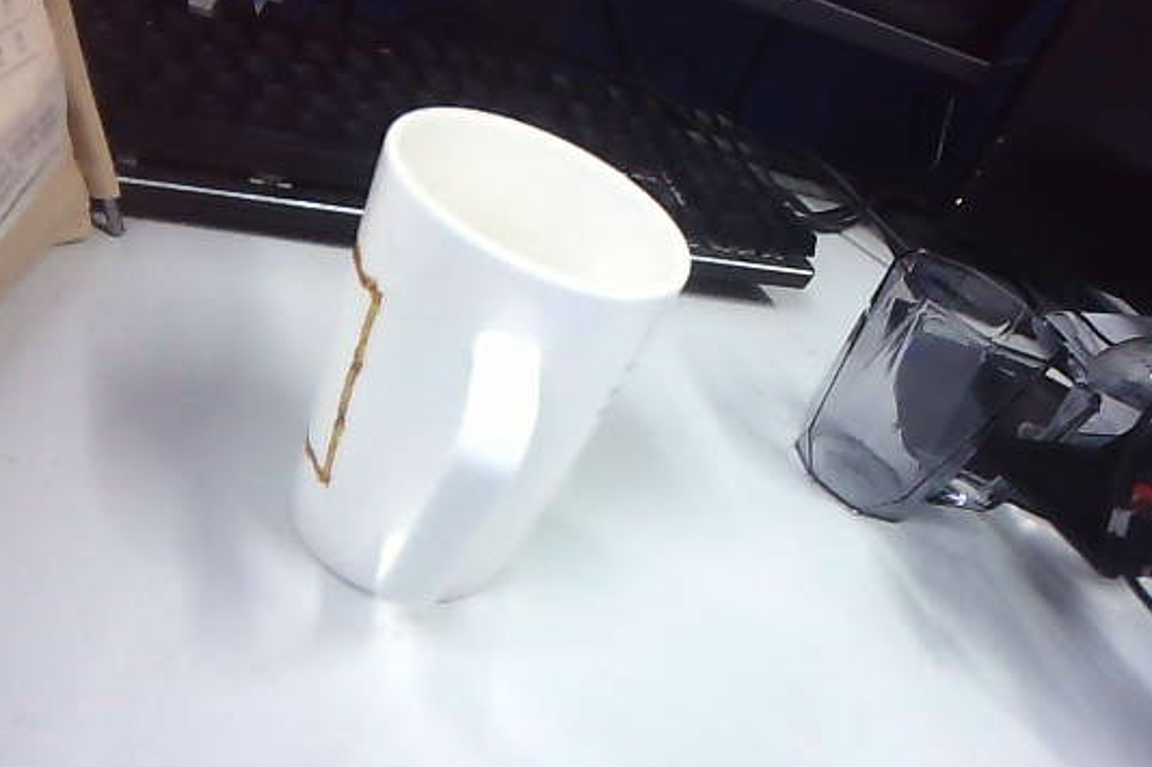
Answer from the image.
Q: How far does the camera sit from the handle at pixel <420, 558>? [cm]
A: About 24.3 cm from the camera.
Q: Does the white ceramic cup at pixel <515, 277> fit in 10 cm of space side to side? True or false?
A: true
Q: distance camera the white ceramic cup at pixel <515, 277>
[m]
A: I'd say 0.220 m.
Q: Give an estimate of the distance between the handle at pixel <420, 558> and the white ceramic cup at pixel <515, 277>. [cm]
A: Roughly 7.5 cm.
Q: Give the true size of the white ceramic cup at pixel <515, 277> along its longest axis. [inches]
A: It measures roughly 5.2 in.
